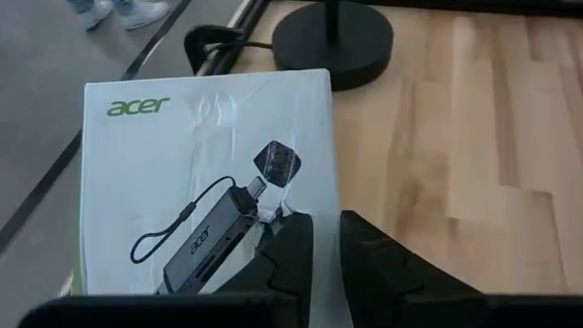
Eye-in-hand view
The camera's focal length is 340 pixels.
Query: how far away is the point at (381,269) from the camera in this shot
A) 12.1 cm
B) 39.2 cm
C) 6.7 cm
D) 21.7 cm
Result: C) 6.7 cm
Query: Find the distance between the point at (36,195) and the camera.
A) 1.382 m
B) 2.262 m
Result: A) 1.382 m
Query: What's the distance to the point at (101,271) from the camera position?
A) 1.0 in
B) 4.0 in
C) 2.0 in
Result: B) 4.0 in
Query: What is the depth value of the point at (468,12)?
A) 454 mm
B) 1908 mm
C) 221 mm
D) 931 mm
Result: A) 454 mm
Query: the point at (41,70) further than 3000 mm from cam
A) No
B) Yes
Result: A) No
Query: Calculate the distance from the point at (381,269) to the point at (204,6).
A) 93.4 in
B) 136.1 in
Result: A) 93.4 in
